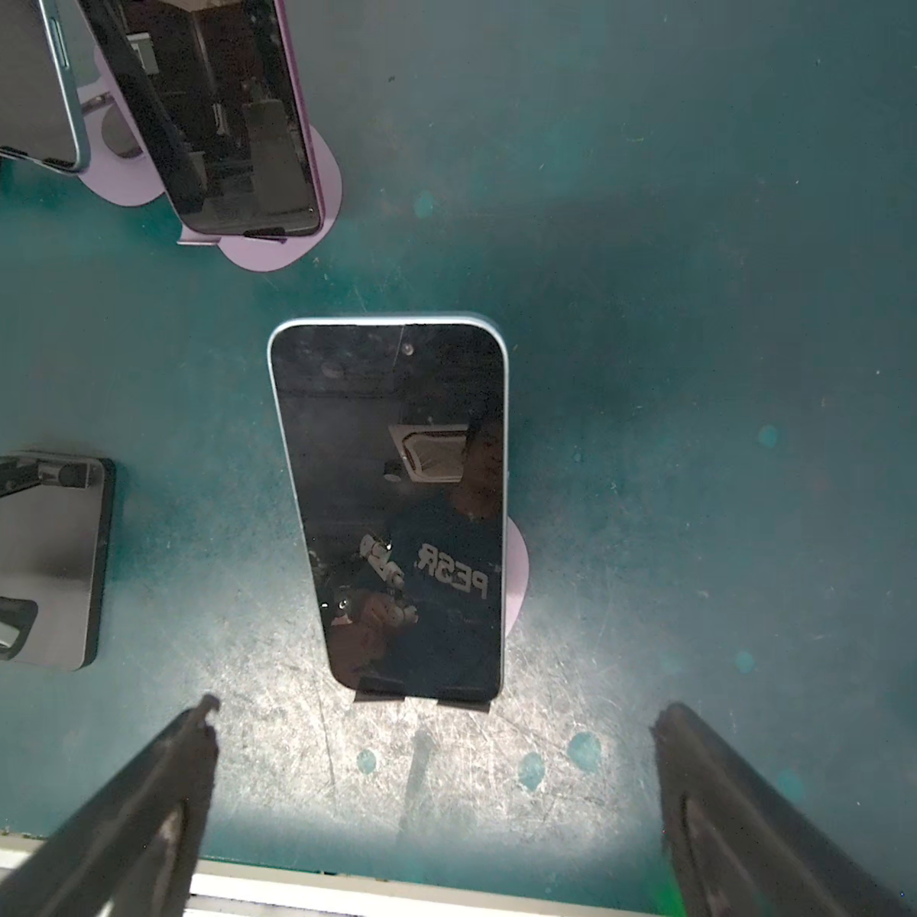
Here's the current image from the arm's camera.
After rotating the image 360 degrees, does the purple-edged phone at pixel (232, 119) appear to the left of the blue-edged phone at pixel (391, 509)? Yes.
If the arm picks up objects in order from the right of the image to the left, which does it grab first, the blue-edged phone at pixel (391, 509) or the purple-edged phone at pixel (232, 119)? The blue-edged phone.
